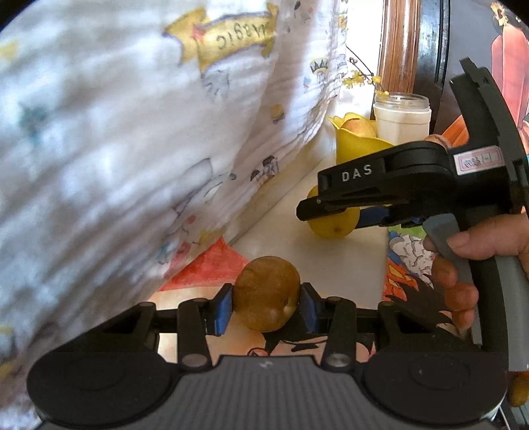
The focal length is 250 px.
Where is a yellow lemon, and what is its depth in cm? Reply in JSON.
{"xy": [337, 226], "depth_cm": 21.2}
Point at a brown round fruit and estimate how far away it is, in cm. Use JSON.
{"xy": [267, 285], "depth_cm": 13.3}
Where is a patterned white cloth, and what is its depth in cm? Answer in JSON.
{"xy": [145, 120], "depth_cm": 5.6}
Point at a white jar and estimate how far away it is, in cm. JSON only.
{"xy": [403, 115], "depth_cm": 24.3}
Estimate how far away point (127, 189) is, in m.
0.06
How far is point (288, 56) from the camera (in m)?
0.17
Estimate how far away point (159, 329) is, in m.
0.09
